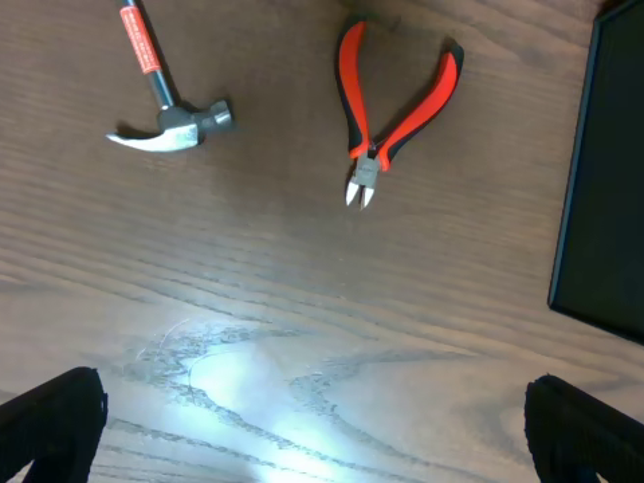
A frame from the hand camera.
Prompt: How far into the scene is the point at (15, 423), counting from the camera in centimetres? Write numbers in words.
Response: seven centimetres

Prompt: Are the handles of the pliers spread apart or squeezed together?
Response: The handles of the pliers are spread apart.

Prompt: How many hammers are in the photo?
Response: There is one hammer in the photo.

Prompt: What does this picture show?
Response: A claw hammer and a pair of red and black cutting pliers lie on a wooden surface, with part of a dark, flat object at the right and black gripper fingers in the lower corners.

